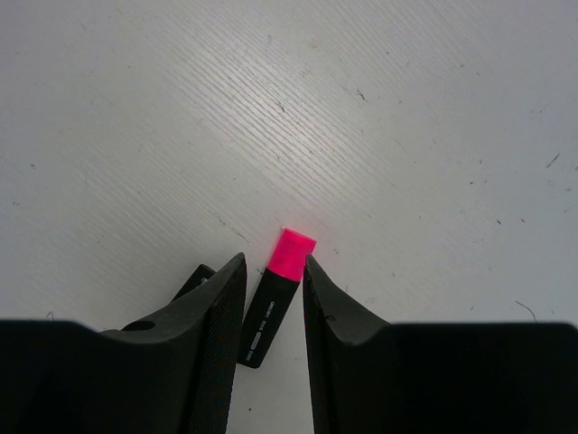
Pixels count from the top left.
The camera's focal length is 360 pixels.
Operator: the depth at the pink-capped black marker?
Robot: Approx. 0.255 m.
